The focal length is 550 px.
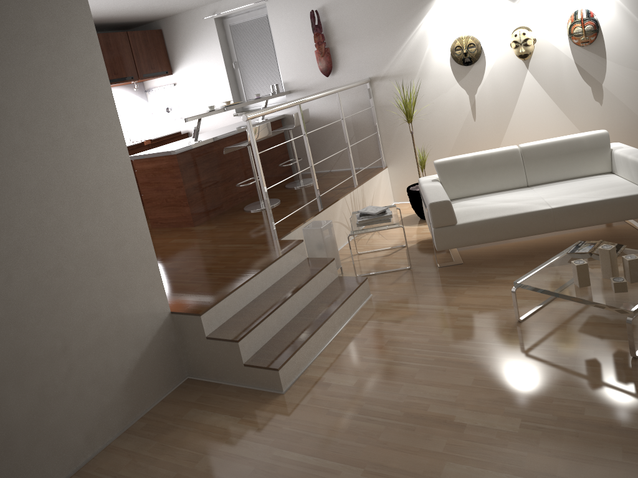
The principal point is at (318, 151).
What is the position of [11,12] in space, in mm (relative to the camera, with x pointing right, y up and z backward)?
(-1537, 696, -2727)

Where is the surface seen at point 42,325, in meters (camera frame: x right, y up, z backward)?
(-1.38, -0.86, -2.71)

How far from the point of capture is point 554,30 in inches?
202

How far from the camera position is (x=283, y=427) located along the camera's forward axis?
279cm

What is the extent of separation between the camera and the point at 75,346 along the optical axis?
2.85 metres

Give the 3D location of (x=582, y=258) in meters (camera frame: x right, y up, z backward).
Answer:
(1.64, -0.67, -3.40)

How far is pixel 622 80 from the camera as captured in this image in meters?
4.96

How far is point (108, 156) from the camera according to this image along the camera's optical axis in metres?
3.13

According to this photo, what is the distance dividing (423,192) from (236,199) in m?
2.32

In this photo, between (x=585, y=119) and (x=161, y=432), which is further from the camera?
(x=585, y=119)

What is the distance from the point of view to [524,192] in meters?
4.49

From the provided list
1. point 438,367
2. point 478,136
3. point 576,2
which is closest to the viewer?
point 438,367

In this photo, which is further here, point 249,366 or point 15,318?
point 249,366

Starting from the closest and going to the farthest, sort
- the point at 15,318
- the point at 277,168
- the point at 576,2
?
the point at 15,318 → the point at 576,2 → the point at 277,168

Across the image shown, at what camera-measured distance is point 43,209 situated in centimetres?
277

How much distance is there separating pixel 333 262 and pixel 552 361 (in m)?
1.73

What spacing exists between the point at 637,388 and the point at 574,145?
2.45 meters

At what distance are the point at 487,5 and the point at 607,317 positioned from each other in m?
3.27

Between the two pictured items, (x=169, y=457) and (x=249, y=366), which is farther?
(x=249, y=366)

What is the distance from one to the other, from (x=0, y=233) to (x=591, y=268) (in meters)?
3.22

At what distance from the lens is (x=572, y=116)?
17.2 feet

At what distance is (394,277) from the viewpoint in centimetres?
433

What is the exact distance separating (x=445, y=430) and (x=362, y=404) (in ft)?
1.57
